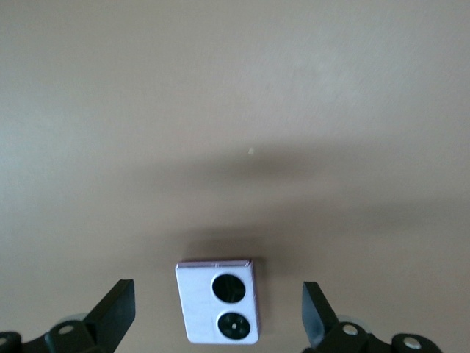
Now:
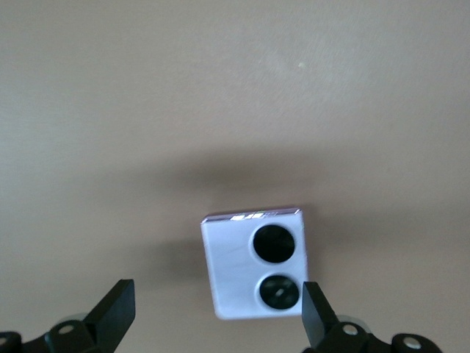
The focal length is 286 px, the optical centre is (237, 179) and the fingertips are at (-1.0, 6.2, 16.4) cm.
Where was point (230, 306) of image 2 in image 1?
[196, 333]
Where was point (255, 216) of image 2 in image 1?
[215, 266]
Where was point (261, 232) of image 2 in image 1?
[219, 279]
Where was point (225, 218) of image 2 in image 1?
[192, 265]
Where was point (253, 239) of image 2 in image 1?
[212, 284]
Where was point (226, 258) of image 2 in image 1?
[193, 296]
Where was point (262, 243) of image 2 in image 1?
[220, 286]
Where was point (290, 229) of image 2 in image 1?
[241, 278]
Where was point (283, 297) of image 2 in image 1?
[238, 330]
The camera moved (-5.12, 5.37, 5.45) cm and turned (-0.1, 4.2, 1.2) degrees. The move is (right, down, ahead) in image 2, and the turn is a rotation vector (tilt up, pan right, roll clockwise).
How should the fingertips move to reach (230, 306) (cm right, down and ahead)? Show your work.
In image 1: (196, 333)
Lens distortion: small
With the camera's turn undone = (196, 333) rotated by (0.1, -4.2, -1.2) degrees = (178, 335)
Disparity in x = 178 − 230 = -52 px
Pixels from centre = 178 − 237 = -59 px
Depth = (focal length × move right − pixels from centre × move ahead) / disparity = (286 × (-5.12) − (-59) × 5.45) / (-52) = (-1464.32 − (-321.55)) / (-52) = -1142.77 / (-52) = 22.0 cm
Right of the camera = (x − centre x) × depth / focal length = (230 − 237) × 22.0 / 286 = -0.5 cm
Down from the camera = (y − centre y) × depth / focal length = (306 − 179) × 22.0 / 286 = 9.8 cm
Offset = (right, down, depth) − fingertips = (-0.5, 9.8, 22.0) − (-1.0, 6.2, 16.4) = (0.5, 3.6, 5.6) cm
Between the fingers? no
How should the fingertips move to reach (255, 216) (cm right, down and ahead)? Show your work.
In image 1: (215, 266)
Lens distortion: small
With the camera's turn undone = (215, 266) rotated by (0.1, -4.2, -1.2) degrees = (196, 267)
Disparity in x = 196 − 255 = -59 px
Pixels from centre = 196 − 237 = -41 px
Depth = (focal length × move right − pixels from centre × move ahead) / disparity = (286 × (-5.12) − (-41) × 5.45) / (-59) = (-1464.32 − (-223.45)) / (-59) = -1240.87 / (-59) = 21.0 cm
Right of the camera = (x − centre x) × depth / focal length = (255 − 237) × 21.0 / 286 = 1.3 cm
Down from the camera = (y − centre y) × depth / focal length = (216 − 179) × 21.0 / 286 = 2.7 cm
Offset = (right, down, depth) − fingertips = (1.3, 2.7, 21.0) − (-1.0, 6.2, 16.4) = (2.3, -3.5, 4.6) cm
Between the fingers? no
